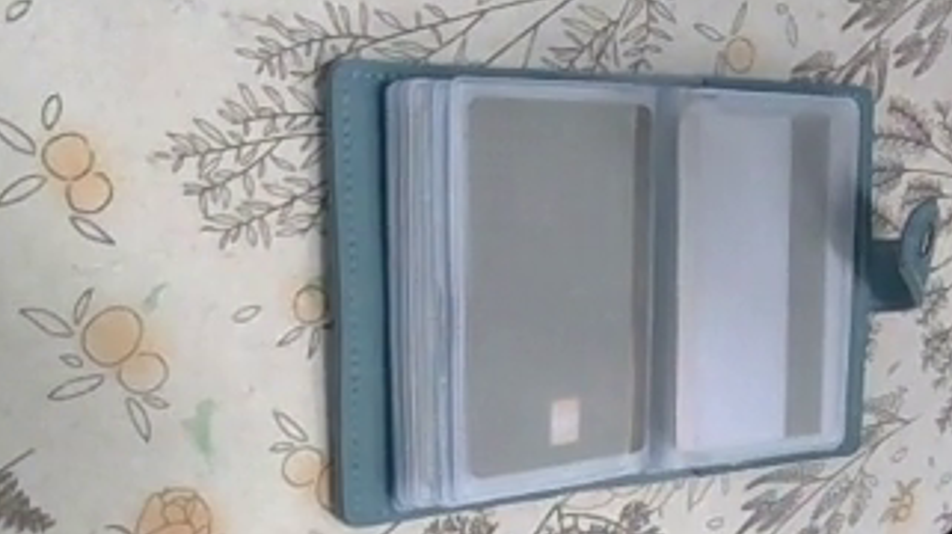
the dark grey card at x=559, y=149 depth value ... 29.3 cm
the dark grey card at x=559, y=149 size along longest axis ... 8.4 cm
